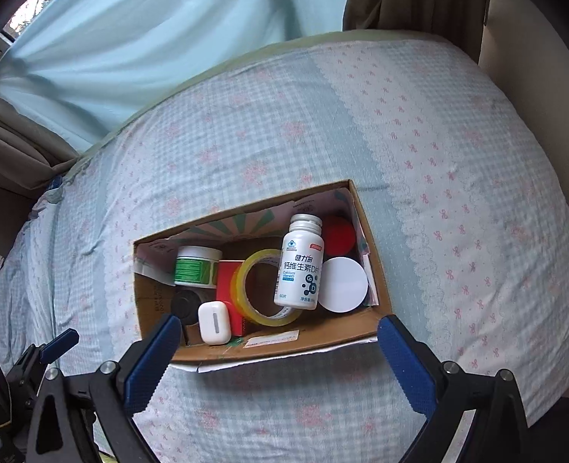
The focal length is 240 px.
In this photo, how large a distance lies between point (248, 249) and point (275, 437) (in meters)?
0.295

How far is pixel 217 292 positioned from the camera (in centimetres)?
29.8

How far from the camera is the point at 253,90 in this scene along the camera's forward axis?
432 millimetres

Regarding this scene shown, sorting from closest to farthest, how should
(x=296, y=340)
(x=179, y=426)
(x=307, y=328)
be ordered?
1. (x=296, y=340)
2. (x=307, y=328)
3. (x=179, y=426)

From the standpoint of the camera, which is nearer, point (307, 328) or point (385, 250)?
point (307, 328)

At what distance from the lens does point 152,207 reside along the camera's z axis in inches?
16.28

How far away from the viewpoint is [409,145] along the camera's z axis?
32.7 centimetres

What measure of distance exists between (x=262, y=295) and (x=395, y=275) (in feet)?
0.612

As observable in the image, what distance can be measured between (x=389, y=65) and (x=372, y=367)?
571 mm

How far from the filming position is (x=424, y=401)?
0.060 m

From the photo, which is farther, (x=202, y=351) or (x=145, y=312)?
(x=145, y=312)

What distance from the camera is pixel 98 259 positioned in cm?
42.2

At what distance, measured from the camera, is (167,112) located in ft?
1.593

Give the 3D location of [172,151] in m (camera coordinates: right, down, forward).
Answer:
(-0.236, -0.175, 0.442)

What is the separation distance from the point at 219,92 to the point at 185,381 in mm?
588

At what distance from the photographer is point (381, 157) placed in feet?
1.091

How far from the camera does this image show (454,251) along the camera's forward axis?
10.75 inches

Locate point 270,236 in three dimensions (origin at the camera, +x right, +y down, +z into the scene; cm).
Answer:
(-2.0, 0.7, 33.1)

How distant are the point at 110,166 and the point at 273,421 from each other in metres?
0.694

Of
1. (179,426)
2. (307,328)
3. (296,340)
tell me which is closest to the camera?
(296,340)

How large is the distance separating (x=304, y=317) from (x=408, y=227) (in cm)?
19.2

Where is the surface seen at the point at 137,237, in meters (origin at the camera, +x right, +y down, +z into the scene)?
(-0.296, 0.007, 0.406)
